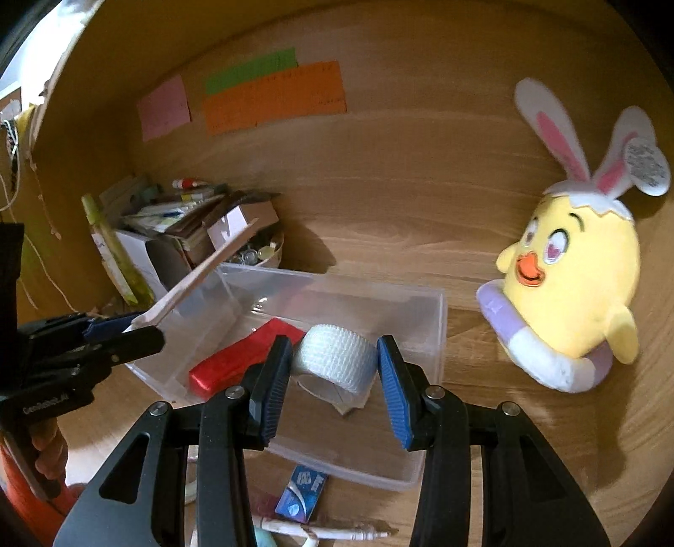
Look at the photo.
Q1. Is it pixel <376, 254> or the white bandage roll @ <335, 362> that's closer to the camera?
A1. The white bandage roll @ <335, 362>

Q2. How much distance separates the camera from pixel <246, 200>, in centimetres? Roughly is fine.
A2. 30 cm

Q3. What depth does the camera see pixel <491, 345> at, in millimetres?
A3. 234 mm

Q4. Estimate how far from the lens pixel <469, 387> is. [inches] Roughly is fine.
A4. 8 in

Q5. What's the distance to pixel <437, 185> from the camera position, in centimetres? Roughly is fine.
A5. 26 cm

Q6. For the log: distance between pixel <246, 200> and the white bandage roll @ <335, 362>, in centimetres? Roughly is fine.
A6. 27 cm

